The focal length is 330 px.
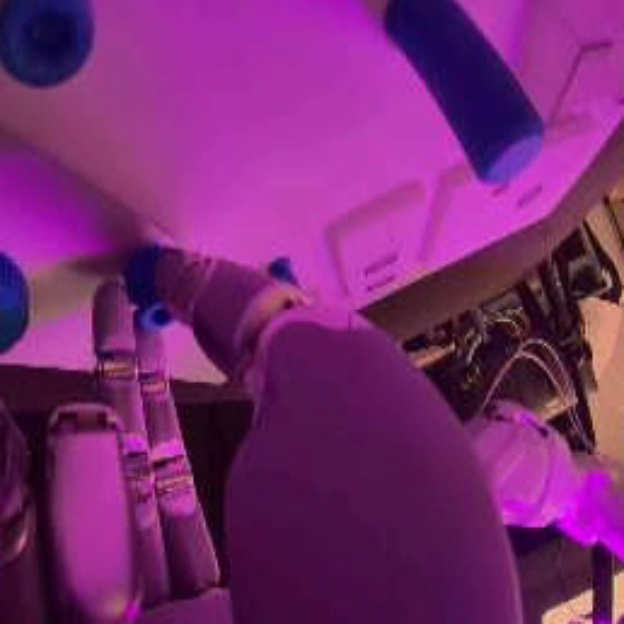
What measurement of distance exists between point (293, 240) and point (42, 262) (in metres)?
0.111

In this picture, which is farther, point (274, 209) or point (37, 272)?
point (274, 209)

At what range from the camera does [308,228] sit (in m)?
0.159

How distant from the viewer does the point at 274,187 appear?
12.1 cm

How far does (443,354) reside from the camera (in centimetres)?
160.5

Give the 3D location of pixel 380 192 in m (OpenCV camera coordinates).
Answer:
(0.034, -0.046, 0.157)

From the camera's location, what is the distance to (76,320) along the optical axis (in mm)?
125

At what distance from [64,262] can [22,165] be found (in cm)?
4.2

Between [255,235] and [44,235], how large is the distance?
3.36 inches

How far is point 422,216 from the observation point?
185mm

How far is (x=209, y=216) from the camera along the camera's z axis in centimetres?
11.7

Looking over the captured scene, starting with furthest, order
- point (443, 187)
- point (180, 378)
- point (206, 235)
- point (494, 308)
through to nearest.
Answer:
1. point (494, 308)
2. point (180, 378)
3. point (443, 187)
4. point (206, 235)

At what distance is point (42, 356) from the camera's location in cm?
13.3

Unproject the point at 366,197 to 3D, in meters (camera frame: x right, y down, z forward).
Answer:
(0.026, -0.043, 0.156)

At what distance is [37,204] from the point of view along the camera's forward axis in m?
0.070

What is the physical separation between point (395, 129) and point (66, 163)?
0.360 feet

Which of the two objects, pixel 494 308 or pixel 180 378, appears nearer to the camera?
pixel 180 378

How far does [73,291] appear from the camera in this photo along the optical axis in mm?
109

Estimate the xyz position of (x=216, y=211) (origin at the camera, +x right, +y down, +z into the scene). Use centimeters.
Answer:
(-3.3, -3.0, 11.6)

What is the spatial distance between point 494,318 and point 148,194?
1396 millimetres

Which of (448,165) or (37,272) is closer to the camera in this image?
(37,272)

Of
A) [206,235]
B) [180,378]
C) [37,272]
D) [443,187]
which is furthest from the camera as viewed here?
[180,378]

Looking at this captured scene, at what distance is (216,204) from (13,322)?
0.262ft
